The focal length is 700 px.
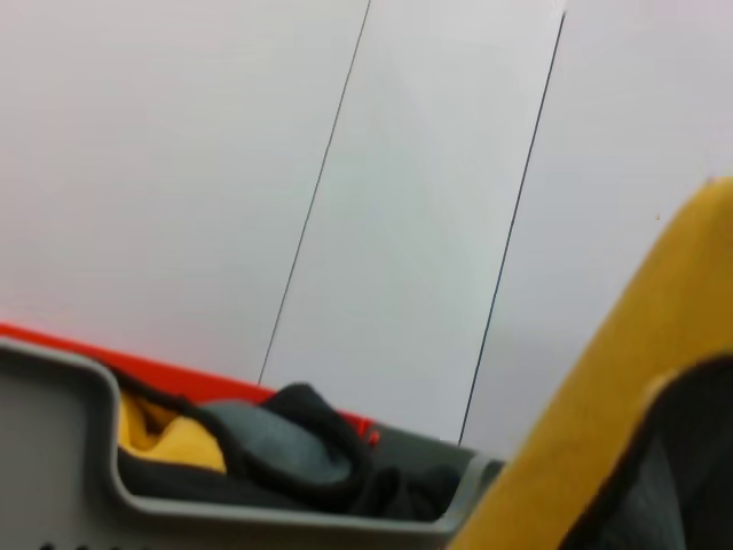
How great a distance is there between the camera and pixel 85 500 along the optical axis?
20.0cm

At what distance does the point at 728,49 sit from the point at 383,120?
20.97 inches

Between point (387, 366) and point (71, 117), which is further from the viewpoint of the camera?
point (387, 366)

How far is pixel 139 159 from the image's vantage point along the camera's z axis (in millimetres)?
494

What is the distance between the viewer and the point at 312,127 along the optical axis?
635 mm

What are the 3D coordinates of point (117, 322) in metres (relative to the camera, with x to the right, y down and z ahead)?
(-0.171, 0.031, 0.496)

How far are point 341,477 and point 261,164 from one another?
31.8 cm

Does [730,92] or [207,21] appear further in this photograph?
[730,92]

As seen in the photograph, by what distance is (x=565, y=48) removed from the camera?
3.518ft

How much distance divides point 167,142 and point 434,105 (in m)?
0.384

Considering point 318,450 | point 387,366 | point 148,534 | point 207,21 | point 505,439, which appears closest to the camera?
point 148,534

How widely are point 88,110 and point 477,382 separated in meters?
0.644

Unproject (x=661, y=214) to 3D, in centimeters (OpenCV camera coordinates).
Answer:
(39.2, -8.2, 91.3)

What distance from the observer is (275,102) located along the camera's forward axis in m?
0.594

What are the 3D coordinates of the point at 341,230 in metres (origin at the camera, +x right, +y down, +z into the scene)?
(-0.017, -0.047, 0.682)

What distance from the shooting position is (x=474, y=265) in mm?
918

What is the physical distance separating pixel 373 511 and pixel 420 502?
3.9 centimetres

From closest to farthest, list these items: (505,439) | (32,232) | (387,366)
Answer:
(32,232), (387,366), (505,439)

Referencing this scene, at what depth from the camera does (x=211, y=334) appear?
0.560 m

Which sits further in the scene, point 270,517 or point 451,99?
point 451,99

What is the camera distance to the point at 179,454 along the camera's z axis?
27.2 cm

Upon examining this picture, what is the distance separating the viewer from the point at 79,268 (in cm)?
47.0

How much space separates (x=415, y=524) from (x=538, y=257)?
2.338ft
